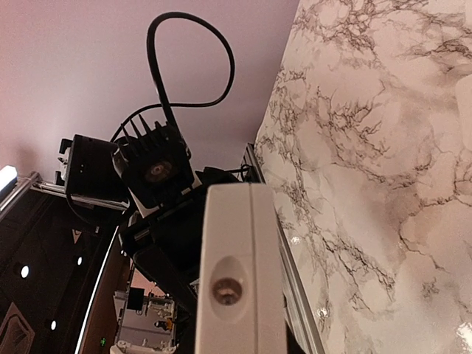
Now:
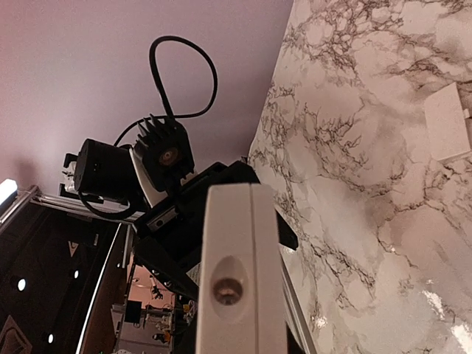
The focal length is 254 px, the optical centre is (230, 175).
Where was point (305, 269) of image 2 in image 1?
[316, 265]
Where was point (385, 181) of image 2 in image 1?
[409, 172]
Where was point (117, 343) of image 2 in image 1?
[119, 330]
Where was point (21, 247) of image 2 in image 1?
[24, 234]
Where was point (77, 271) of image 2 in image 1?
[80, 258]
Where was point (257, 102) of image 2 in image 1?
[265, 87]
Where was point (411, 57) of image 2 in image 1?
[438, 38]
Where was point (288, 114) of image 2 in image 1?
[299, 99]
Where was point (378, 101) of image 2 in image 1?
[401, 84]
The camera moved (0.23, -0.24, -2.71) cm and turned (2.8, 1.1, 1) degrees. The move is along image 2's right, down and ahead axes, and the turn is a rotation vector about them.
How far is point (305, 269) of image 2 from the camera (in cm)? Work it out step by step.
In image 1: (316, 265)
Lens distortion: too large to triangulate
Depth ~ 31.0 cm
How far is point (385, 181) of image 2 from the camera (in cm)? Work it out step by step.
In image 1: (409, 172)
Lens distortion: too large to triangulate
Depth ~ 20.5 cm
